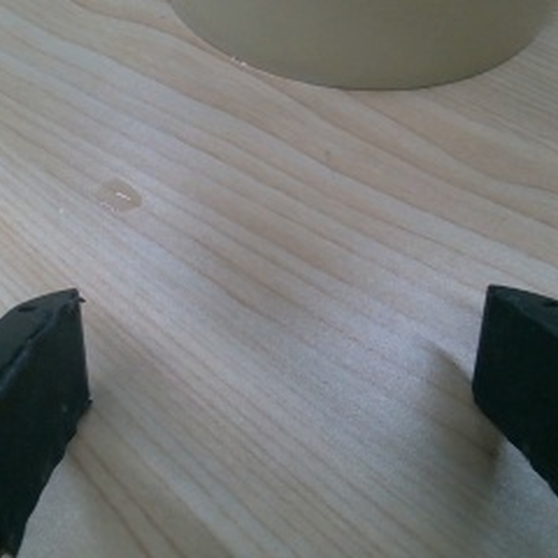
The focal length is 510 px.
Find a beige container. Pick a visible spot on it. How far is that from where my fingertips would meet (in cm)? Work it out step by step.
Where the fingertips would meet: at (278, 308), depth: about 11.2 cm
Beige container: at (340, 43), depth: about 13.3 cm
Ahead = object depth - fingertip depth = 13.3 - 11.2 = 2.1 cm
Right of the fingertips: about 1.8 cm
Down from the fingertips: about -6.9 cm
Straight-line distance = sqrt(ahead^2 + right^2 + down^2) = sqrt(2.1^2 + 1.8^2 + (-6.9)^2) = 7.4 cm
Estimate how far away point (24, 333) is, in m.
0.070
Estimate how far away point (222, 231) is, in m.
0.120
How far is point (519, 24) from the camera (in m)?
0.141
